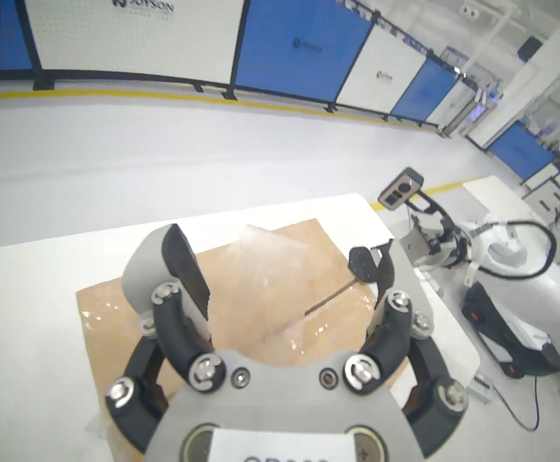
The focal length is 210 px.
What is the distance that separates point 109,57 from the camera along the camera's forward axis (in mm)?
1478

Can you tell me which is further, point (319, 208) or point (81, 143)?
point (81, 143)

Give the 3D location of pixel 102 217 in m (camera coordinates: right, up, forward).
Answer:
(-0.946, 0.068, 1.031)

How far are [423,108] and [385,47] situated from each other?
1744mm

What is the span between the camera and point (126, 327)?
177mm

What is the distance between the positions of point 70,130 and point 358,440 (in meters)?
1.993

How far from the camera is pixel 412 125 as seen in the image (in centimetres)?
390.8

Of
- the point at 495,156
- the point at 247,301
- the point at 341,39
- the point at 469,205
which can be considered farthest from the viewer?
the point at 495,156

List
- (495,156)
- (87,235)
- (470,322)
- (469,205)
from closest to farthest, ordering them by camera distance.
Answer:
1. (87,235)
2. (470,322)
3. (469,205)
4. (495,156)

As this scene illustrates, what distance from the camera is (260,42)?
1.870 meters

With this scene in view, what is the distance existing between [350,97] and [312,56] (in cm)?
89.0

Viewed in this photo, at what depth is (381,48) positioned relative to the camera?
2.391 m

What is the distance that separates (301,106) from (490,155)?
489.0 cm

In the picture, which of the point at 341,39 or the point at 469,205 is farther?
the point at 469,205

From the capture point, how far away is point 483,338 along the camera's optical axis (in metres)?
1.363

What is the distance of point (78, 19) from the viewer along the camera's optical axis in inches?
47.80

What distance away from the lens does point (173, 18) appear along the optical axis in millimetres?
1470

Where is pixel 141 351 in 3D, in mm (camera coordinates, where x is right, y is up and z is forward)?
(-56, -46, 77)

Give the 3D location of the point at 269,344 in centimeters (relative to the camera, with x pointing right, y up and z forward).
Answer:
(-1.7, -11.3, 20.4)

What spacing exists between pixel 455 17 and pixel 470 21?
0.358 meters

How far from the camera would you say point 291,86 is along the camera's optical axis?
7.750 feet

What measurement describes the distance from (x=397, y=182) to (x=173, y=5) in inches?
85.75

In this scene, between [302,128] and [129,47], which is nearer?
[129,47]
